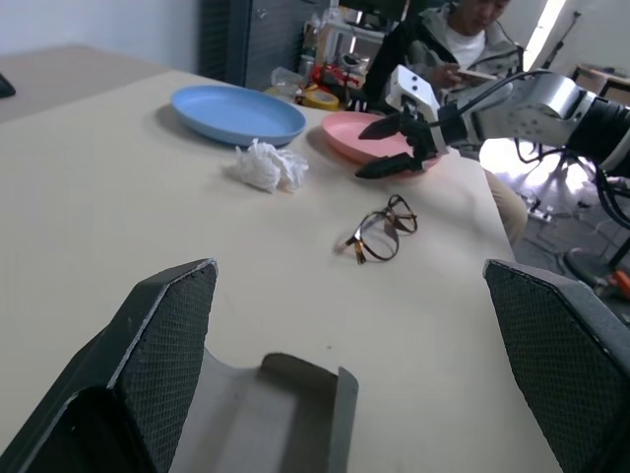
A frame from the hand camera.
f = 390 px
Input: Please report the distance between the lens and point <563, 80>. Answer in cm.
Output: 39.5cm
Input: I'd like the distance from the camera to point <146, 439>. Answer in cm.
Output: 6.3cm
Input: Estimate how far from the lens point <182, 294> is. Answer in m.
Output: 0.082m
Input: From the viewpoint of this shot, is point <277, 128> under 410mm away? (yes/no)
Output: No
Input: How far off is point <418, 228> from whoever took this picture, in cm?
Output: 43.1cm
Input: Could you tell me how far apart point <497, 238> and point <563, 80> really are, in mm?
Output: 177mm
